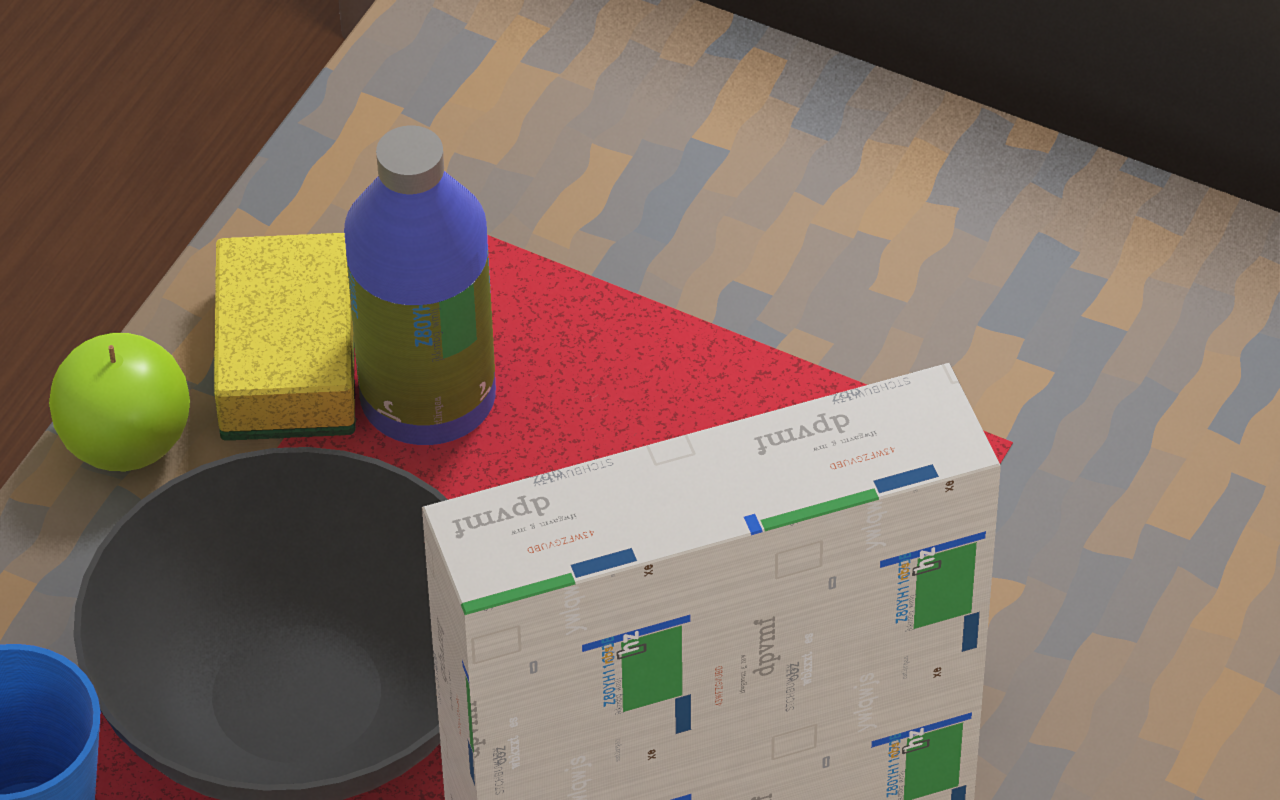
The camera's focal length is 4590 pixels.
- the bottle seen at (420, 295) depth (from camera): 2.09 meters
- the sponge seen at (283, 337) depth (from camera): 2.17 meters
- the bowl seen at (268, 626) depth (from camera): 2.10 meters
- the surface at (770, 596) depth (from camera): 1.81 meters
